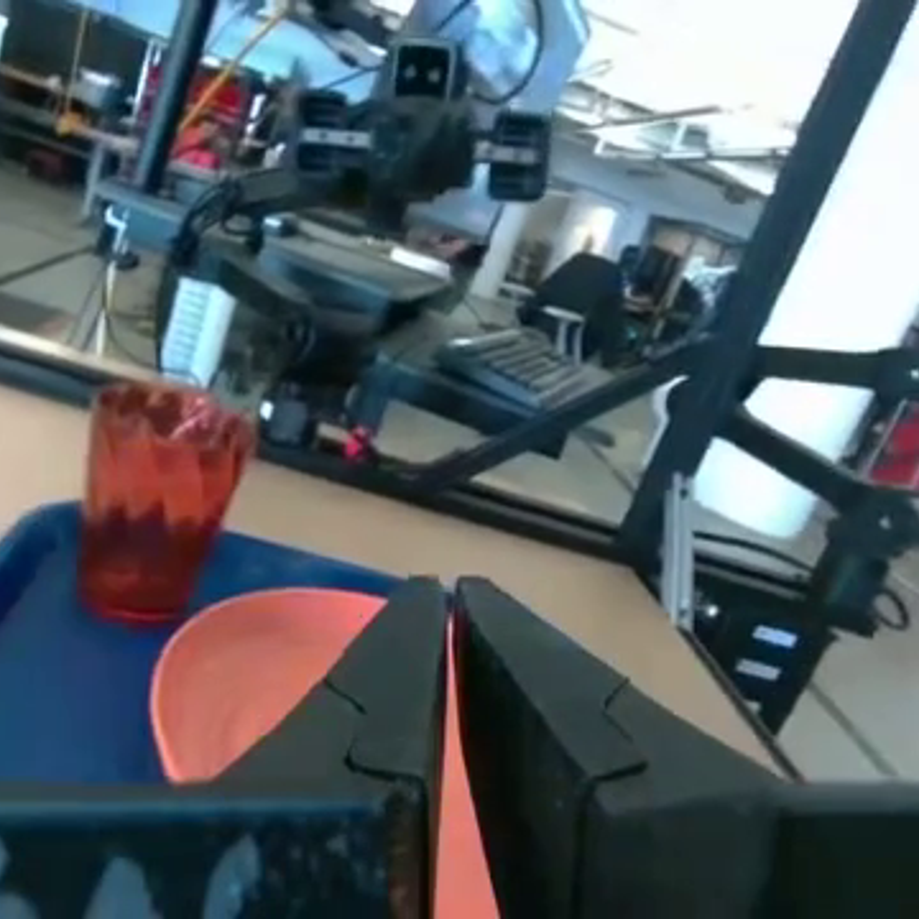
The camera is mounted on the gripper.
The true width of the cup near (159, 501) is 8.3 centimetres.
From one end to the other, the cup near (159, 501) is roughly 15.1 centimetres.
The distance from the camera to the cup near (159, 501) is 48.7 centimetres.
